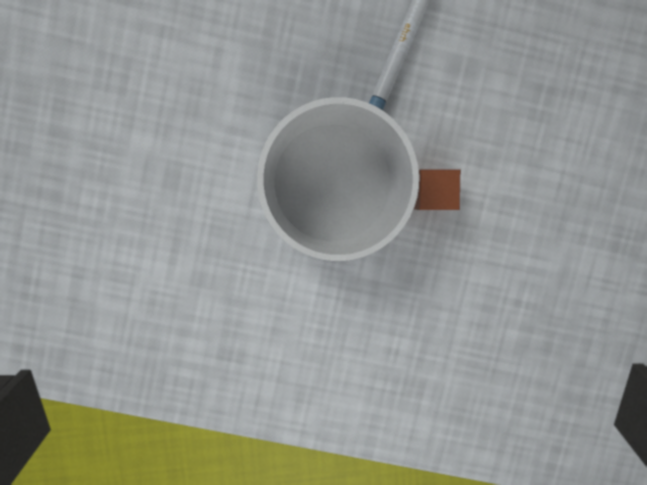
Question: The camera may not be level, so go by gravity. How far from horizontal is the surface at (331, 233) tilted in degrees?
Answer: about 0°

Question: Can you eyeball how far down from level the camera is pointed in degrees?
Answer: about 84°

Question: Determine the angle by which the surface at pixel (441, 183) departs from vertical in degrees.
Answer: about 90°

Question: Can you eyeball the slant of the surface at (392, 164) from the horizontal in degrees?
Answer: about 83°

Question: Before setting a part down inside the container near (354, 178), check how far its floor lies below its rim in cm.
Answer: about 5 cm

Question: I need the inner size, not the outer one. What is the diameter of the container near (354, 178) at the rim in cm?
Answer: about 8 cm

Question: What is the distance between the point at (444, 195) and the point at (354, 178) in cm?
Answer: about 6 cm

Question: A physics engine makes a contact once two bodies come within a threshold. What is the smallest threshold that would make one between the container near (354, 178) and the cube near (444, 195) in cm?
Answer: about 1 cm

